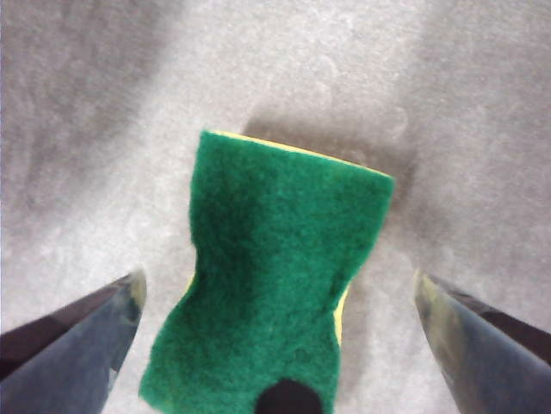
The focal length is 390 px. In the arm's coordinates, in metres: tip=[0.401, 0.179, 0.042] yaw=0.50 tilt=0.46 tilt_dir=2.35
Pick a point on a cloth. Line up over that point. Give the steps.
Cloth: pixel (268, 285)
Spot straight below the gripper: (282, 280)
Error right in the picture ~ -0.004 m
Error up in the picture ~ -0.001 m
Picture right, in the arm's axes = (cos(yaw), sin(yaw)) = (cos(0.50), sin(0.50)) = (0.878, 0.479)
Picture up, in the arm's axes = (-sin(yaw), cos(yaw)) = (-0.479, 0.878)
Move = error right * picture right + error up * picture up = -0.004 * (0.878, 0.479) + (-0.001) * (-0.479, 0.878) = (-0.003, -0.003) m
New position = tip + move = (0.401, 0.179) + (-0.003, -0.003) = (0.398, 0.176) m
Length of the move = sqrt((-0.003)**2 + (-0.003)**2) = 0.004 m
Already lined up (within 0.02 m)? 0.004 < 0.02, so yes
